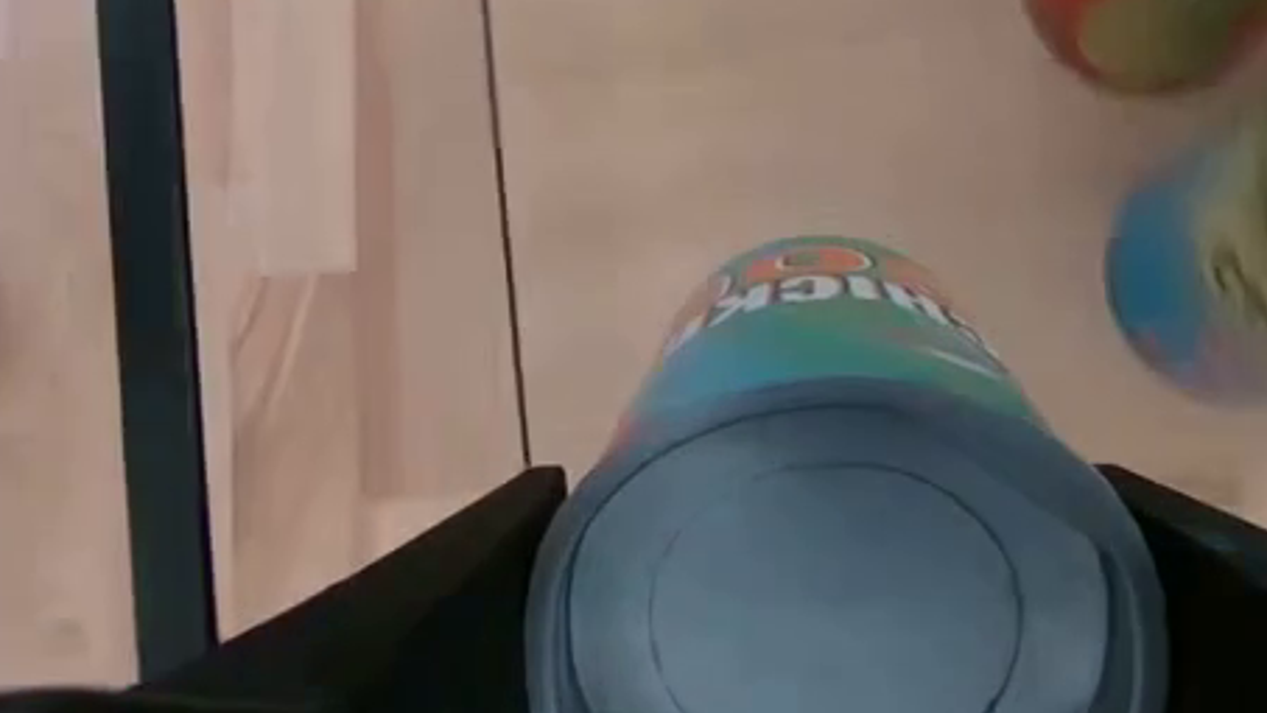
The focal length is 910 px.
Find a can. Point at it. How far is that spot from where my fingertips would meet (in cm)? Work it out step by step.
Where the fingertips would meet: at (834, 499), depth ~ 10.9 cm
Can: at (848, 644), depth ~ 8.7 cm
Ahead = object depth - fingertip depth = 8.7 - 10.9 = -2.2 cm
Right of the fingertips ~ -0.1 cm
Down from the fingertips ~ 1.0 cm
Straight-line distance = sqrt(ahead**2 + right**2 + down**2) = sqrt((-2.2)**2 + (-0.1)**2 + 1.0**2) = 2.4 cm
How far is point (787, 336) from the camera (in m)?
0.094
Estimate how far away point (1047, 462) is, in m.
0.081
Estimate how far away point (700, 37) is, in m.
0.253
